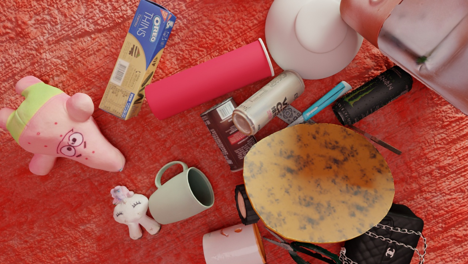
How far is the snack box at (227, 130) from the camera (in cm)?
61.4
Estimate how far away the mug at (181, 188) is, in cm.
63.8
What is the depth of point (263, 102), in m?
0.552
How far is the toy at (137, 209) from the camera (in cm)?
66.4
